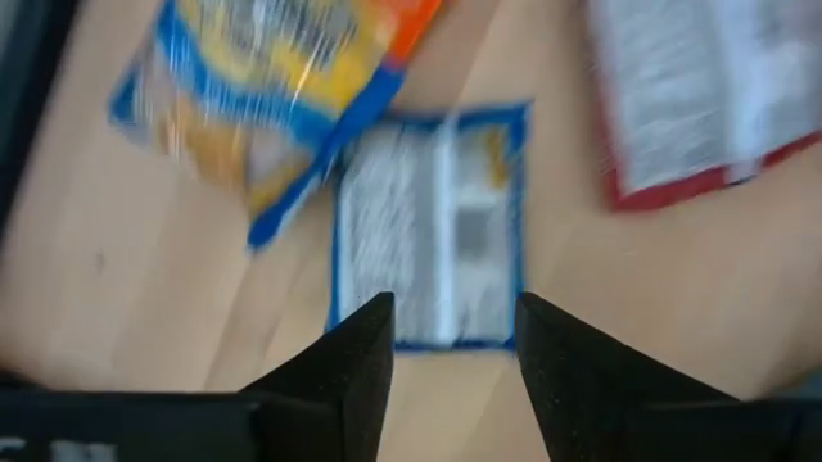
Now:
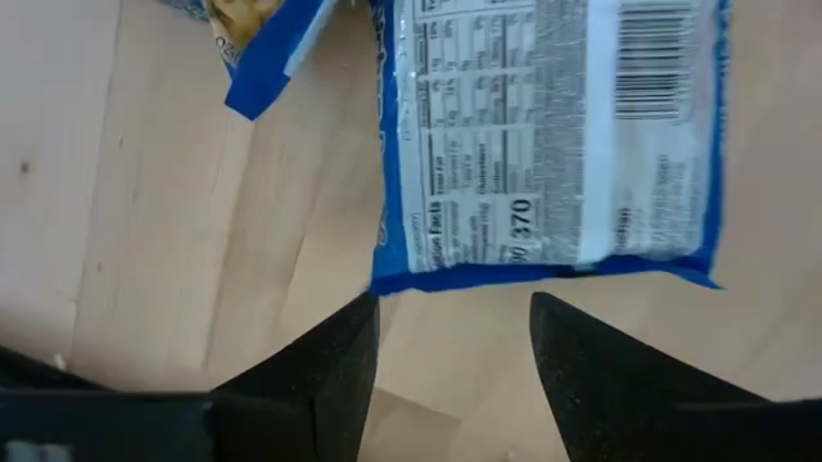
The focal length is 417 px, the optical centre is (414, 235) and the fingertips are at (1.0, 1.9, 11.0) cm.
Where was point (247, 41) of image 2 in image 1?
[258, 212]
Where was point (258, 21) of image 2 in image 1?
[266, 201]
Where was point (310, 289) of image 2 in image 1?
[282, 347]
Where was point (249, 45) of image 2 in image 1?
[260, 214]
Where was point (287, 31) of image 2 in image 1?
[281, 207]
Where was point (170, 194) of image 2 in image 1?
[193, 286]
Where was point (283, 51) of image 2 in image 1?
[278, 219]
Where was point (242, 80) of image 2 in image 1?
[253, 233]
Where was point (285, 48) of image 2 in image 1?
[279, 217]
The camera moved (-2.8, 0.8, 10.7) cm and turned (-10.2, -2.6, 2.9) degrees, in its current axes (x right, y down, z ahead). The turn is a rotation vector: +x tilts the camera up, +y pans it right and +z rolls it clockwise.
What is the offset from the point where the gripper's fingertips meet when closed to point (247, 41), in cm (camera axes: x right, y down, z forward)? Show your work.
Match in image 1: (258, 212)
Lens distortion: small
Corrected for the turn = (258, 212) rotated by (10.2, 2.6, -2.9) degrees = (273, 145)
Shift in y = 145 - 41 = 104 px
Pixels from centre = 145 - 235 = -90 px
Depth = (focal length · move down - pixels from centre · move ahead) / shift = (417 · 0.8 - (-90) · 10.7) / 104 = (333.6 - (-963)) / 104 = 1296.6 / 104 = 12.5 cm
Right of the camera = (x - centre x) · depth / focal length = (247 - 414) · 12.5 / 417 = -5.0 cm
Down from the camera = (y - centre y) · depth / focal length = (41 - 235) · 12.5 / 417 = -5.8 cm
Offset = (right, down, depth) - fingertips = (-5.0, -5.8, 12.5) - (1.0, 1.9, 11.0) = (-6.0, -7.7, 1.5) cm
Between the fingers? no
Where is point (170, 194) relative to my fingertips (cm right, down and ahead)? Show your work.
Match in image 1: (193, 286)
Lens distortion: small
Corrected for the turn = (193, 286) rotated by (10.2, 2.6, -2.9) degrees = (219, 222)
Shift in x = 219 - 170 = 49 px
Pixels from centre = 219 - 414 = -195 px
Depth = (focal length · move right - pixels from centre · move ahead) / shift = (417 · (-2.8) - (-195) · 10.7) / 49 = (-1167.6 - (-2086.5)) / 49 = 918.9 / 49 = 18.8 cm
Right of the camera = (x - centre x) · depth / focal length = (170 - 414) · 18.8 / 417 = -11.0 cm
Down from the camera = (y - centre y) · depth / focal length = (194 - 235) · 18.8 / 417 = -1.8 cm
Offset = (right, down, depth) - fingertips = (-11.0, -1.8, 18.8) - (1.0, 1.9, 11.0) = (-12.0, -3.7, 7.8) cm
Between the fingers? no
